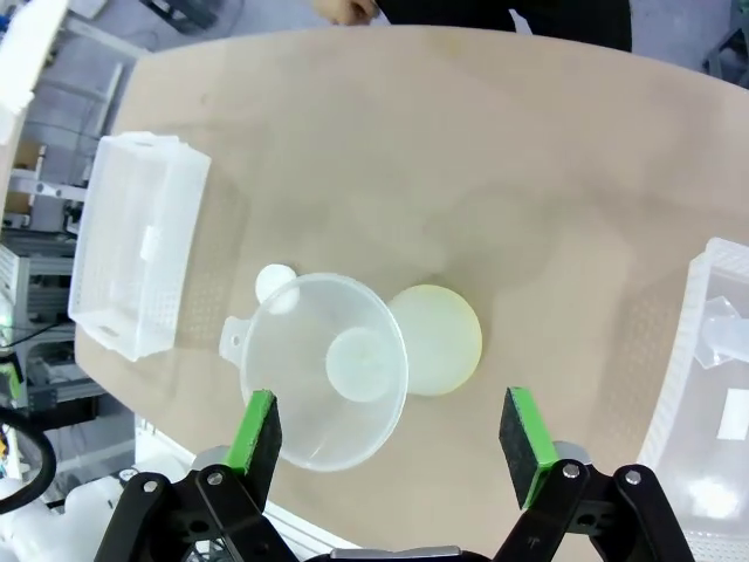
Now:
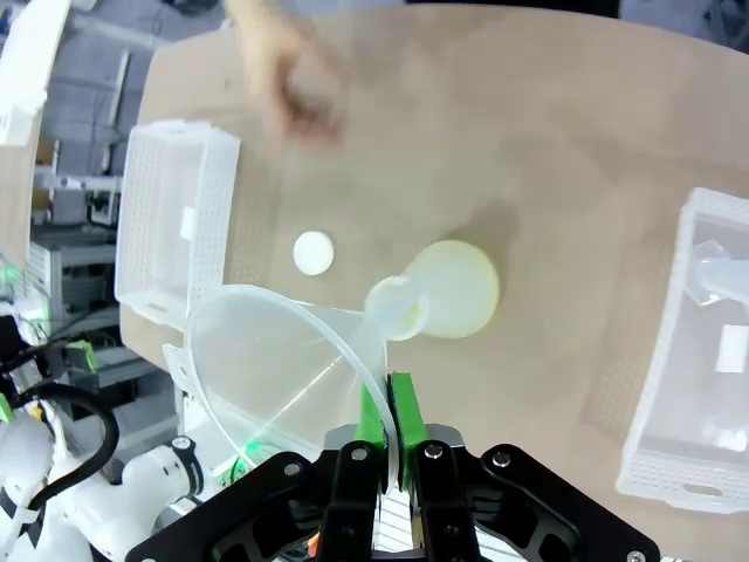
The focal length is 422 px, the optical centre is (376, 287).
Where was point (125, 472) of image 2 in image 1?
[68, 501]
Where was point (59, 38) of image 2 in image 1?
[51, 40]
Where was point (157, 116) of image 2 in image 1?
[130, 127]
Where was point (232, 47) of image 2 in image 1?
[214, 58]
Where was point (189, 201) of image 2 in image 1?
[151, 220]
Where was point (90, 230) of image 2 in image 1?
[65, 240]
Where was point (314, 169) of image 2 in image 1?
[285, 195]
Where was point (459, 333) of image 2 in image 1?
[433, 389]
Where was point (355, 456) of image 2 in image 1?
on the gripper
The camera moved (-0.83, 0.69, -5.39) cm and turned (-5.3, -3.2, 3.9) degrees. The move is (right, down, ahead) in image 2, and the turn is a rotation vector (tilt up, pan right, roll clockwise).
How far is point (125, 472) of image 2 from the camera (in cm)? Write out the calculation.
Same point in image 1: (68, 501)
Lens distortion: too large to triangulate
Depth by eye ≈ 61.6 cm
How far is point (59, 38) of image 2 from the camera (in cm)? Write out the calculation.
Same point in image 1: (51, 40)
Lens distortion: too large to triangulate
Depth by eye ≈ 95.2 cm
